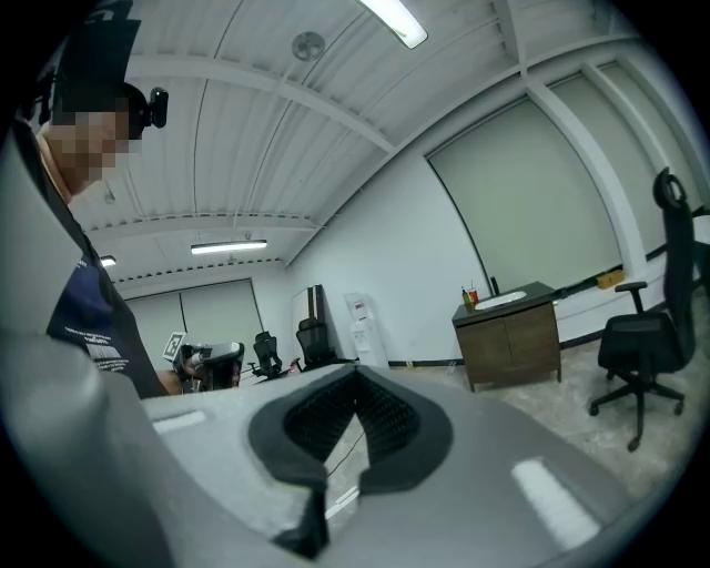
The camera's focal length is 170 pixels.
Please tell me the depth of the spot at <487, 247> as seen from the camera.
4.9 ft
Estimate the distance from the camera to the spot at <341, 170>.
6.7 ft
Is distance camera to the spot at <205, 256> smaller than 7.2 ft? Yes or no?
no
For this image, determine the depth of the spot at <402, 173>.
6.1 ft
